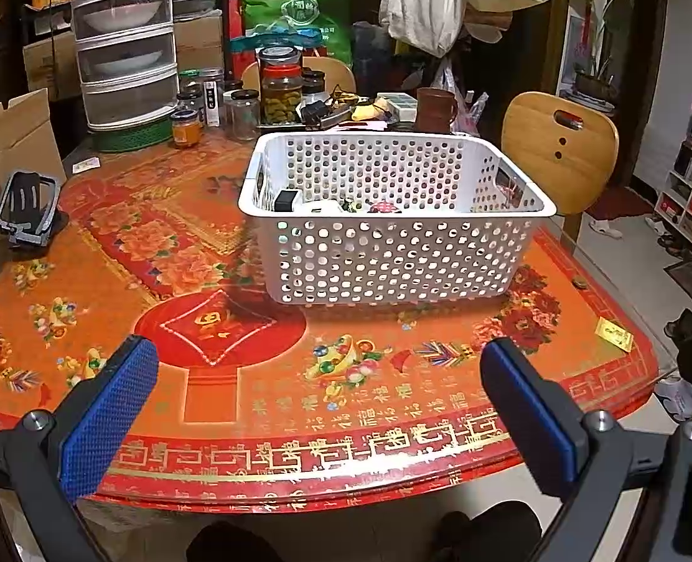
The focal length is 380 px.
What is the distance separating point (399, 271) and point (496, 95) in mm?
1106

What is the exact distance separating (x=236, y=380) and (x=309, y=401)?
7.0 centimetres

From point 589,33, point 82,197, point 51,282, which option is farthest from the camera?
point 589,33

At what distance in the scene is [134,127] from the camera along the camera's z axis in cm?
70.8

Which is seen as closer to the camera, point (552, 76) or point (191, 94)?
point (191, 94)

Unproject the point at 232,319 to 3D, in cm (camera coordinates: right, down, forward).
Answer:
(-11.9, 4.2, 39.1)

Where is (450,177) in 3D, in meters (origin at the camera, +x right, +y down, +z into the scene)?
(0.151, -0.145, 0.520)

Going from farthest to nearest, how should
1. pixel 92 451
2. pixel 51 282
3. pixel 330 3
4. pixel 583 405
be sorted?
pixel 330 3, pixel 51 282, pixel 583 405, pixel 92 451

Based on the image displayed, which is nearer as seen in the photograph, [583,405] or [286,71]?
[583,405]

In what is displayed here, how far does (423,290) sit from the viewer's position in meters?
0.39

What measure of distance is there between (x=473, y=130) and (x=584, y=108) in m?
0.38

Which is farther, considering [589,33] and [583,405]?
[589,33]

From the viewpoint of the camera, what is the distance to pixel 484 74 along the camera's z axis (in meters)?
1.12

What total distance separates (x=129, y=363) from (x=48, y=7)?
150.1 cm

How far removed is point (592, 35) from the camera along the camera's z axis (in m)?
1.69

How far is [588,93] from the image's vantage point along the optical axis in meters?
1.76

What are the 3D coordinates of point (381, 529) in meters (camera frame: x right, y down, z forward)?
(0.107, 0.683, 0.875)

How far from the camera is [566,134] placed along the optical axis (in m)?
1.00

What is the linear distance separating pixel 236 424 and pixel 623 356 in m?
0.41

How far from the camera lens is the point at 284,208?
467 millimetres

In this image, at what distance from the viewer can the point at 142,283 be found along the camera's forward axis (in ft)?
1.37

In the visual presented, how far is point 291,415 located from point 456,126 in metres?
1.02

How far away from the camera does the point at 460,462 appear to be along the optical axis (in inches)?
11.02
